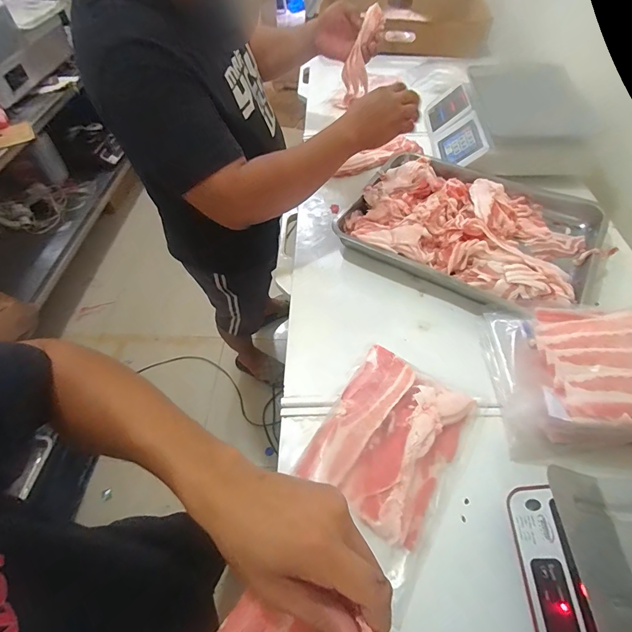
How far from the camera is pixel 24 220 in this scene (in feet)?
6.165

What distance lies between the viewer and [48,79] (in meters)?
1.654

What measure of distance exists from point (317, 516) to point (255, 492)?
48 millimetres

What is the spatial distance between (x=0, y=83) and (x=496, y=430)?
7.006ft

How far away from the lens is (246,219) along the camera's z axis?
67.3cm

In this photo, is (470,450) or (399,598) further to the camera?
(470,450)

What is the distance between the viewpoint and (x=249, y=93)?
728 millimetres

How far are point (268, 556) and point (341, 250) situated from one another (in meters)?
0.577

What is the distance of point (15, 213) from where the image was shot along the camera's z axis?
6.122 feet

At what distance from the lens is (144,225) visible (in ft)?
7.059

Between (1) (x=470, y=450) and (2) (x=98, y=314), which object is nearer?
(1) (x=470, y=450)

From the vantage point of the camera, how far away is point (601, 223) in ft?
2.243

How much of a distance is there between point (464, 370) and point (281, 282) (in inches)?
13.70

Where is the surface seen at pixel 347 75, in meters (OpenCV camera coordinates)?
(0.070, -0.537, 0.833)

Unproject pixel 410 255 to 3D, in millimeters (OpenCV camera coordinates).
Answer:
(165, -105, 649)

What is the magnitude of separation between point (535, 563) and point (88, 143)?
2491 mm

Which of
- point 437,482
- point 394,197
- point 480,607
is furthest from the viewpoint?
point 394,197

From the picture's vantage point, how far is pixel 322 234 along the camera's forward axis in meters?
0.764

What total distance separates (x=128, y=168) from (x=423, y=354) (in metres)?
2.097

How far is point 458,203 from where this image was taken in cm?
71.3

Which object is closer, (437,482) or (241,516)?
(241,516)

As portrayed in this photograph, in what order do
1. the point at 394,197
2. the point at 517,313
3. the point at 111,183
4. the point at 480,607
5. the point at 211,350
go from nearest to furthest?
1. the point at 480,607
2. the point at 517,313
3. the point at 394,197
4. the point at 211,350
5. the point at 111,183

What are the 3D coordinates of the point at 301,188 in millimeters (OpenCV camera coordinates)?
(-26, -227, 662)
